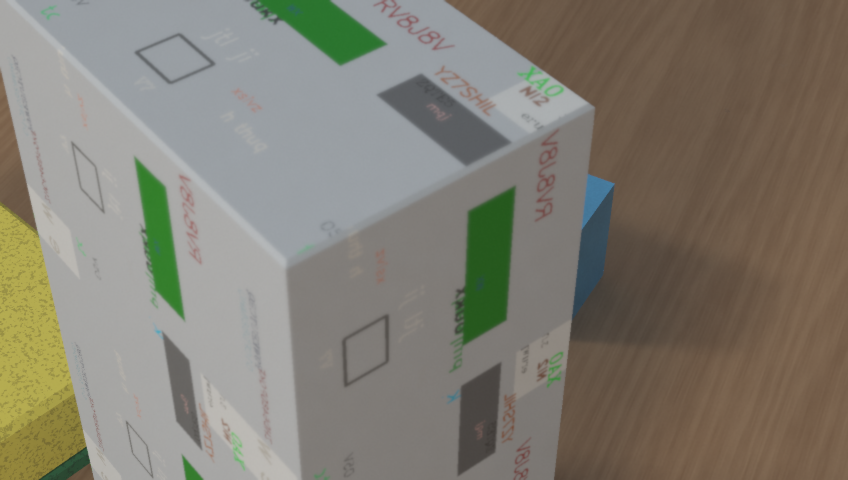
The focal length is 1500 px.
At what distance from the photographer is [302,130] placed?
233mm

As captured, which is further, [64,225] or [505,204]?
[64,225]

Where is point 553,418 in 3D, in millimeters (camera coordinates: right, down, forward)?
(25, 35, 290)

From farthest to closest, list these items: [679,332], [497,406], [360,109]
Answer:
[679,332], [497,406], [360,109]

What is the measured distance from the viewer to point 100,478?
1.174 ft

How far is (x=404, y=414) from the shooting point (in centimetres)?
25.4

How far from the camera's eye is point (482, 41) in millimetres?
251

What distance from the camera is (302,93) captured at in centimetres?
24.0

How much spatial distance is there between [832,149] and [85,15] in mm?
318

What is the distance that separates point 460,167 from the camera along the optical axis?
0.23 m

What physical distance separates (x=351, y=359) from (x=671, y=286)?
239 mm

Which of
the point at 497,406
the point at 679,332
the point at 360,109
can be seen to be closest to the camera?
the point at 360,109

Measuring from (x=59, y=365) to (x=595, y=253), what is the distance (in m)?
0.16

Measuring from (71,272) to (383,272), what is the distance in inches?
3.85

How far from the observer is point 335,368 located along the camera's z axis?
0.765 ft

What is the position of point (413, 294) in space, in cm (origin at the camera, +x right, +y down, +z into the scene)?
(-0.2, 0.9, 23.6)

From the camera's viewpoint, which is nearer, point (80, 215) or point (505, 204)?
point (505, 204)

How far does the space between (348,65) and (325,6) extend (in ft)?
0.06

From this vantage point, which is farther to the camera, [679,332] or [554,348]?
[679,332]

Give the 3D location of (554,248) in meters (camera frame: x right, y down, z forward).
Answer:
(0.022, 0.001, 0.255)

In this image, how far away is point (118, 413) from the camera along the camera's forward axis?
31.9 centimetres

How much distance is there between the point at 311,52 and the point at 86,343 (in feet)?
0.33

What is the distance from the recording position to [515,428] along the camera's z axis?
282 mm
